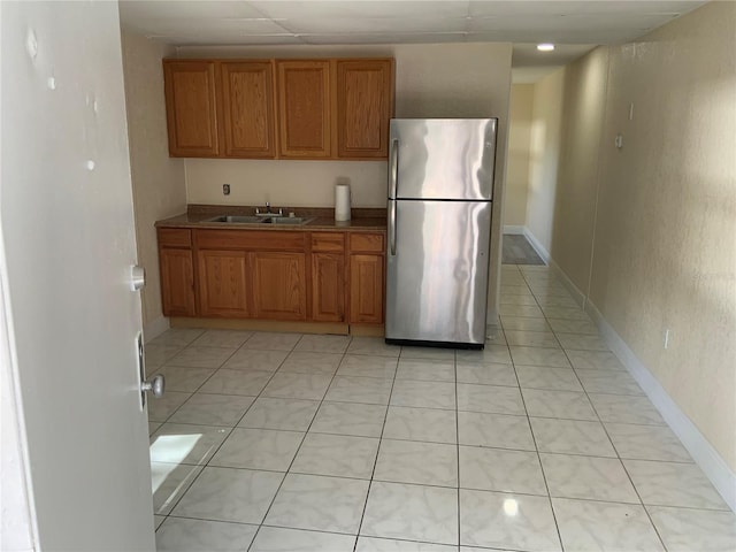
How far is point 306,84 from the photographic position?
437 cm

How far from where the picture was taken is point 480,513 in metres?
2.38

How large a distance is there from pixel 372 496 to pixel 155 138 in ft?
10.6

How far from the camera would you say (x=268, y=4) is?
9.96 feet

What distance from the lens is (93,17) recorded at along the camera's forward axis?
1.18 meters

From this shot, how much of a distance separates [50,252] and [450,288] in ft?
11.0

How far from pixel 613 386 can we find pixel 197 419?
2520 mm

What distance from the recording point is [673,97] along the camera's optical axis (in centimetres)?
329

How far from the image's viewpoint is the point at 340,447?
2.88 m

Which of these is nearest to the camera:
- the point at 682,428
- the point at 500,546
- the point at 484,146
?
the point at 500,546

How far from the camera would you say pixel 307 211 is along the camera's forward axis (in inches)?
193

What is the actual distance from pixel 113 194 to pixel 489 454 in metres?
2.19

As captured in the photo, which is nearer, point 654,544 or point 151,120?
point 654,544

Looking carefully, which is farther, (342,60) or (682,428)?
(342,60)

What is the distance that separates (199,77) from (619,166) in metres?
3.24

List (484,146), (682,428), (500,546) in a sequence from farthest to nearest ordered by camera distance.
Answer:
(484,146) → (682,428) → (500,546)

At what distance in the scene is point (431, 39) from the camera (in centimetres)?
419

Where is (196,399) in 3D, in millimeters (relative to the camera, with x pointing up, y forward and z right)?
(-728, 3416, -1013)

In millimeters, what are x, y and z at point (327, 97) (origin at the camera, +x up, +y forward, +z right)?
(1348, 4371, -308)

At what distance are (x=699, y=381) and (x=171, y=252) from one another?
364 cm

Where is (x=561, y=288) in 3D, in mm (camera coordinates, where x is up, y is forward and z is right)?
(-126, 6035, 2017)

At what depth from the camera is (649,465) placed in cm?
275

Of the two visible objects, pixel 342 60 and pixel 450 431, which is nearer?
pixel 450 431
